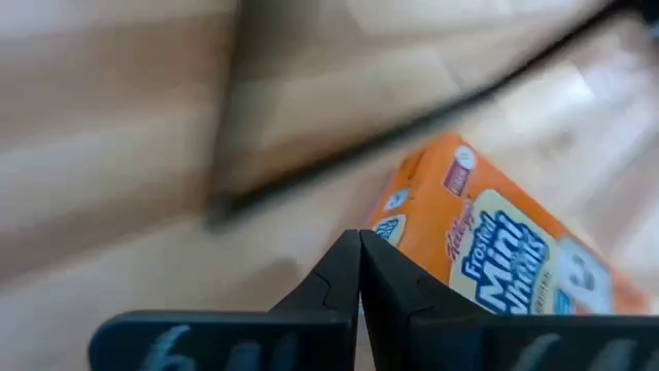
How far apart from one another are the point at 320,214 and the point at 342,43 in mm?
95

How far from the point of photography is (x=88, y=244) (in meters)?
0.110

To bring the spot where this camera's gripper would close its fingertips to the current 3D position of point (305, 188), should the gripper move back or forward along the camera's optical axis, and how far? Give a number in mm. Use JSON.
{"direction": "forward", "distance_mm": 37}

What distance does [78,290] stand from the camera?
0.346 ft

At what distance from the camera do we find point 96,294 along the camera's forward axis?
0.351 ft

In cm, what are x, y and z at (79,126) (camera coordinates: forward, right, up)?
(11.8, -9.1, 2.2)

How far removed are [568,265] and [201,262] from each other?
0.142m

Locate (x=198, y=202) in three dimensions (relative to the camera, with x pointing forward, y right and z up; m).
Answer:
(0.128, -0.051, -0.005)

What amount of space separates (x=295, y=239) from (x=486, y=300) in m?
0.074

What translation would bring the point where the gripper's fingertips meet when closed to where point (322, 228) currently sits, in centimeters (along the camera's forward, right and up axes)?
(3.5, -1.4, 0.2)

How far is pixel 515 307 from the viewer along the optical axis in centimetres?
11.3

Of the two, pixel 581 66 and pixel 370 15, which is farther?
pixel 581 66

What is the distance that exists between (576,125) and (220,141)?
257 mm

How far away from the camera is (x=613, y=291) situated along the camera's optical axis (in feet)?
0.449

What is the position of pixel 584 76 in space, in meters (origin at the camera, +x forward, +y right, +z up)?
(0.275, 0.210, 0.093)

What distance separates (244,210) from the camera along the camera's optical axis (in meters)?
0.134

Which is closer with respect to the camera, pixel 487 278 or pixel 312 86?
pixel 487 278

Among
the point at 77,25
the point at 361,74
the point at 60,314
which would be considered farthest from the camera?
the point at 361,74

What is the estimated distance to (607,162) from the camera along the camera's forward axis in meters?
0.252

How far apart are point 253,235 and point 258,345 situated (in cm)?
9.9

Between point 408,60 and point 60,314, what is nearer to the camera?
point 60,314

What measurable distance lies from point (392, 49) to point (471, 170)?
100 millimetres

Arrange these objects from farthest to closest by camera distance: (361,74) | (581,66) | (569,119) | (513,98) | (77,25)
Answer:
(581,66)
(569,119)
(513,98)
(361,74)
(77,25)

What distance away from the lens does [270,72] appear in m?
0.156

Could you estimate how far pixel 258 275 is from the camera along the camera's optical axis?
129 millimetres

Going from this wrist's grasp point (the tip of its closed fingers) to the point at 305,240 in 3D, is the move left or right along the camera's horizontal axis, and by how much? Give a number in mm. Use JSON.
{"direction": "left", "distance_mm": 21}

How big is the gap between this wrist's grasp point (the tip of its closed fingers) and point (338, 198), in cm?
4.5
